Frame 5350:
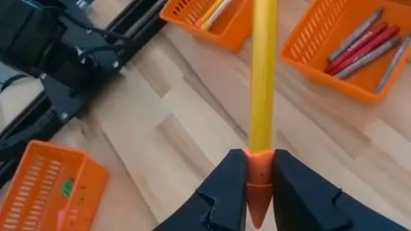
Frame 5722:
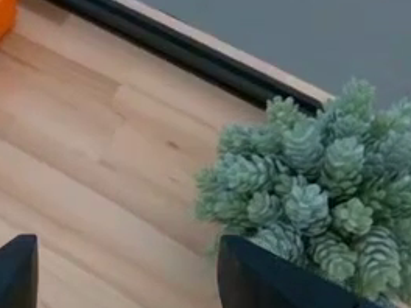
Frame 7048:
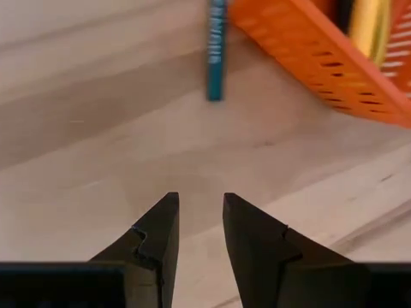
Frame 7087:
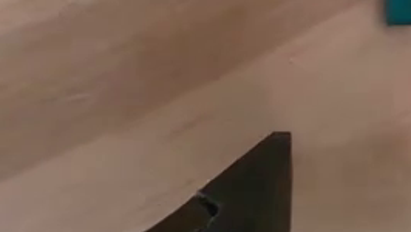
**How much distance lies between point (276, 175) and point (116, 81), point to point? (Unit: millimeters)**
Around 44 millimeters

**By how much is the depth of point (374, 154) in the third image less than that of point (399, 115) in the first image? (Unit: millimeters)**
128 millimeters

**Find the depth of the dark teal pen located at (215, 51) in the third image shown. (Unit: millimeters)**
Around 144 millimeters

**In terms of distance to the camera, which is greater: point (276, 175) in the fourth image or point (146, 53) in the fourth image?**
Point (146, 53) in the fourth image

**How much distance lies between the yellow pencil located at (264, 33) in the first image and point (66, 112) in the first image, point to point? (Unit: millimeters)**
Around 459 millimeters

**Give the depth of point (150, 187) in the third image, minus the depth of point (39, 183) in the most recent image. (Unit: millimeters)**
27 millimeters

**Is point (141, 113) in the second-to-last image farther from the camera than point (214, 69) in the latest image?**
Yep

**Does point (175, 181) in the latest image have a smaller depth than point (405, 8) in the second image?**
Yep

